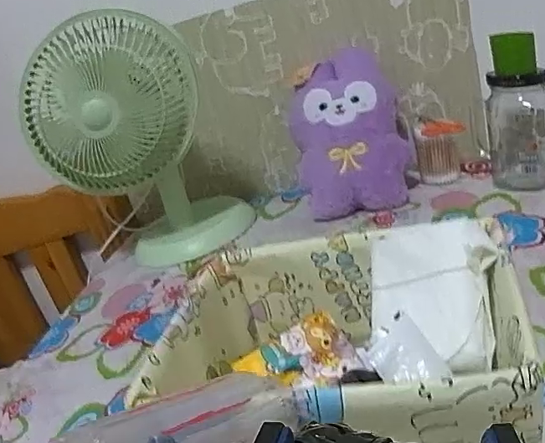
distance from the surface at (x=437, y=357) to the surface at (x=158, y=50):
436 millimeters
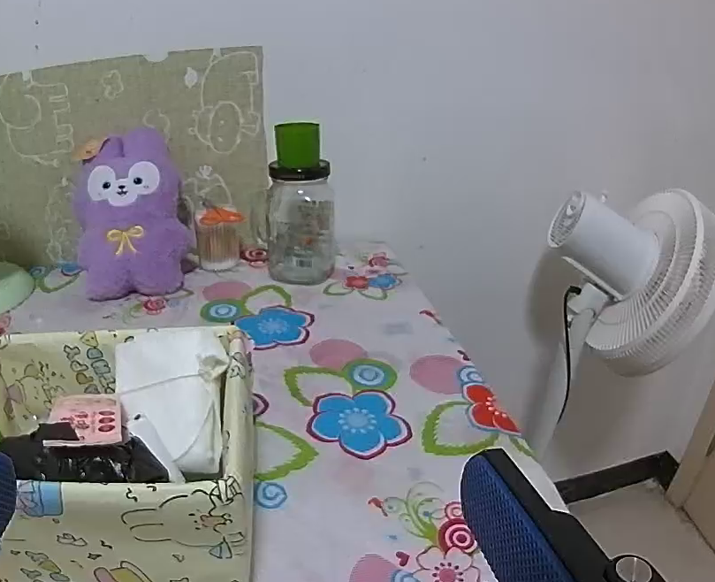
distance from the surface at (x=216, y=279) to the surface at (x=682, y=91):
912 millimeters
